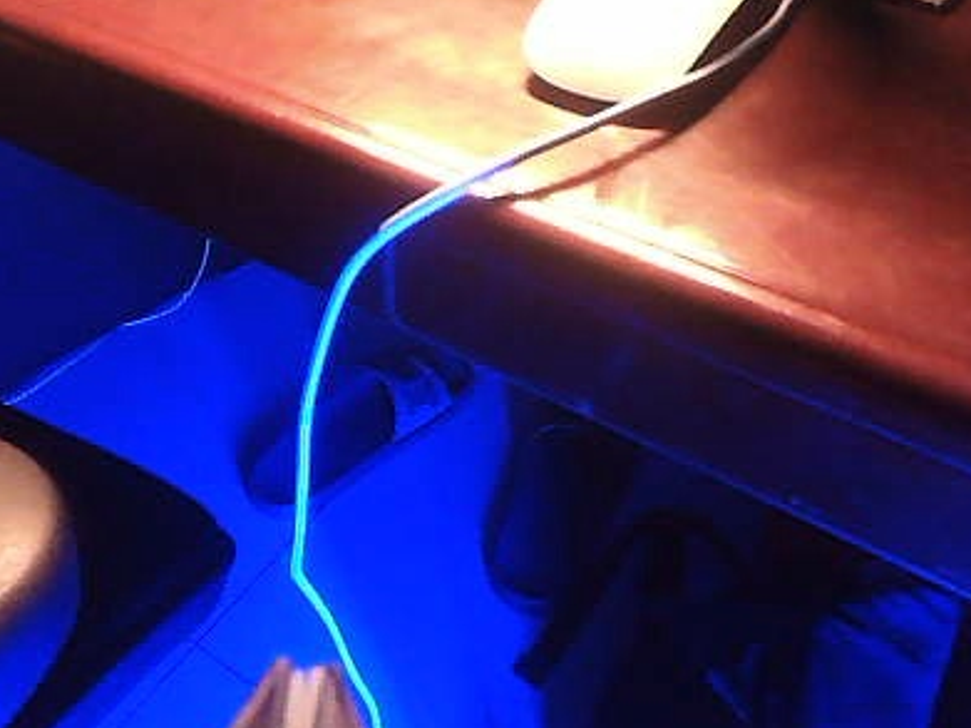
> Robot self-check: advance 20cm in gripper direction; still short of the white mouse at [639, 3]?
Yes
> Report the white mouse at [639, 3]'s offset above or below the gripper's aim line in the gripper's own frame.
Move 3.8cm down.
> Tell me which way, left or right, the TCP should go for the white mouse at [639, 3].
Should be right.
